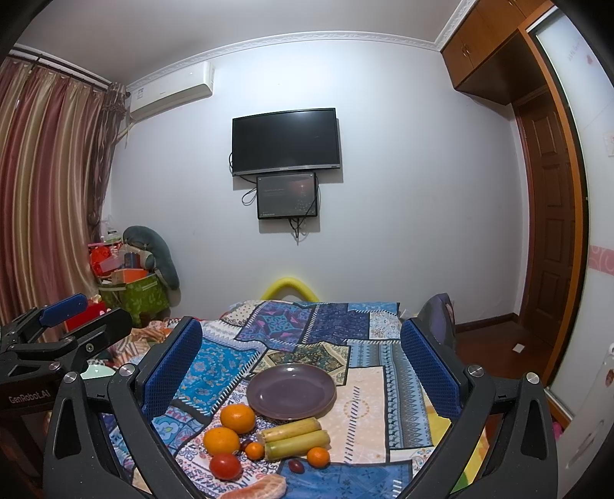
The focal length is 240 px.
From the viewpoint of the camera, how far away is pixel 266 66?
143.1cm

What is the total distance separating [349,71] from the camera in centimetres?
138.7

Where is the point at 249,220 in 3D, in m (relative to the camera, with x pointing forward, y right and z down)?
(1.621, -0.355, -0.238)

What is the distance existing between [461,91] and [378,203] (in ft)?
4.399

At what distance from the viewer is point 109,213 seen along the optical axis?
168.0 cm

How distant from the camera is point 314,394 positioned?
45.7 centimetres

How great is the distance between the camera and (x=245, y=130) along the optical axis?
57.47 inches

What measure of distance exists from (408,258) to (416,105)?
1170mm

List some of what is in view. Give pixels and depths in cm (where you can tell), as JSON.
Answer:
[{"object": "red tomato", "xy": [225, 465]}, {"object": "empty purple plate", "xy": [291, 390], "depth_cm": 47.3}]

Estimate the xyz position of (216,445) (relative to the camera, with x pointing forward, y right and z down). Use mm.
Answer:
(270, -135, 307)

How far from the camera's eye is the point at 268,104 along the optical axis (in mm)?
1486

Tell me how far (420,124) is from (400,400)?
174.8cm

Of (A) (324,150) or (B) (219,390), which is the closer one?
(B) (219,390)

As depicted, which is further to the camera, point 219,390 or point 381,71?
point 381,71

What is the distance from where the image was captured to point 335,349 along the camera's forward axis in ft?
2.147

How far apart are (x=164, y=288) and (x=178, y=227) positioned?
507mm

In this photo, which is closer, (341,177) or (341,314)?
(341,314)

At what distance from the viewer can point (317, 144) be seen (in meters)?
1.437
